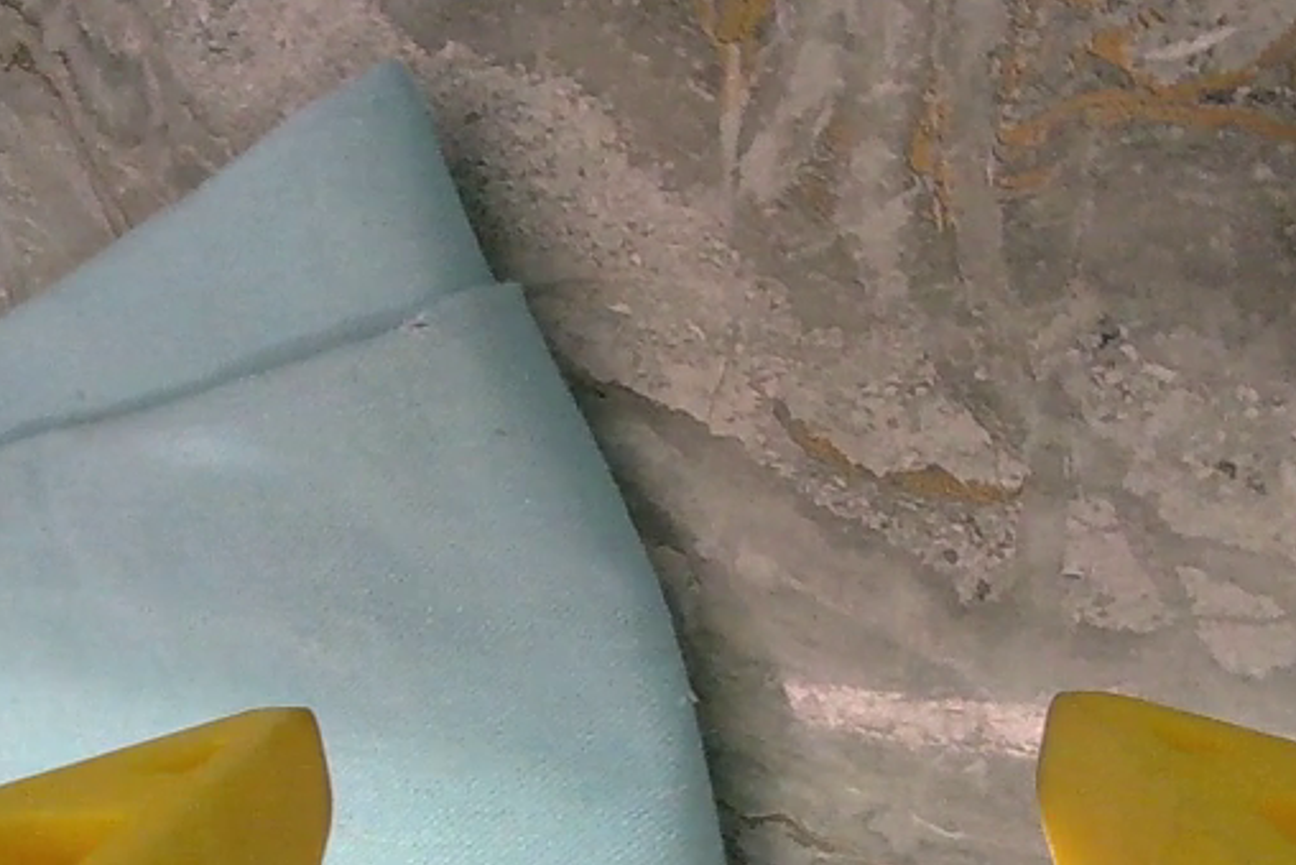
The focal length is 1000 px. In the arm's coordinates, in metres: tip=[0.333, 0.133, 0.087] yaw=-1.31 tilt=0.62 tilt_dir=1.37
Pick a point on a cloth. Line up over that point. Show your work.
Cloth: at (274, 460)
Spot straight below the gripper: (929, 527)
Gap right in the picture: about -0.109 m
Gap up in the picture: about 0.005 m
Picture right, in the arm's axes = (cos(yaw), sin(yaw)) = (cos(-1.31), sin(-1.31)) = (0.258, -0.966)
Picture up, in the arm's axes = (-sin(yaw), cos(yaw)) = (0.966, 0.258)
Move = gap right * picture right + gap up * picture up = -0.109 * (0.258, -0.966) + 0.005 * (0.966, 0.258) = (-0.023, 0.107) m
Target = tip + move = (0.333, 0.133) + (-0.023, 0.107) = (0.310, 0.240) m
Length of the move = sqrt((-0.023)^2 + 0.107^2) = 0.109 m
Lined up to begin with (within 0.02 m)? 0.109 >= 0.02, so no
